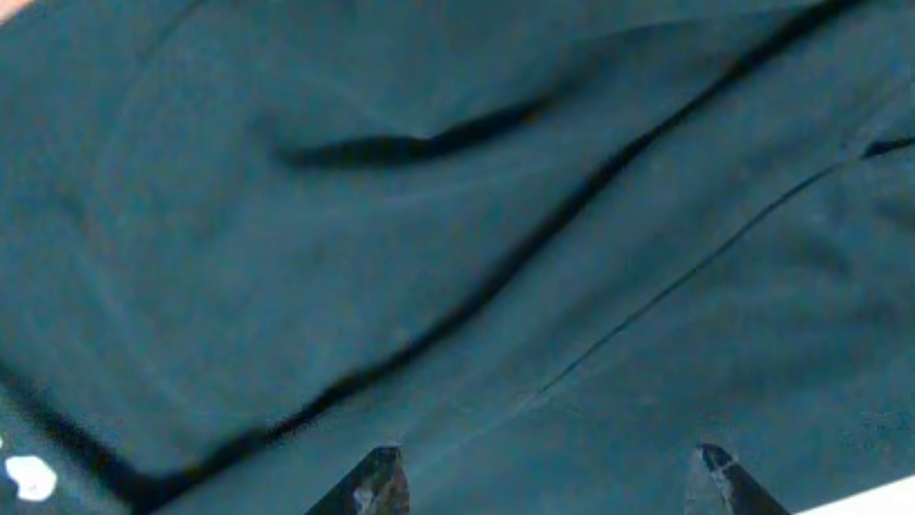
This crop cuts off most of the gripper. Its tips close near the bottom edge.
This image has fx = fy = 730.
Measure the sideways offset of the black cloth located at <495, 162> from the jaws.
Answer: 1.9 cm to the left
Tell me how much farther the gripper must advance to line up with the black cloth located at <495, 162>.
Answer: 17.0 cm
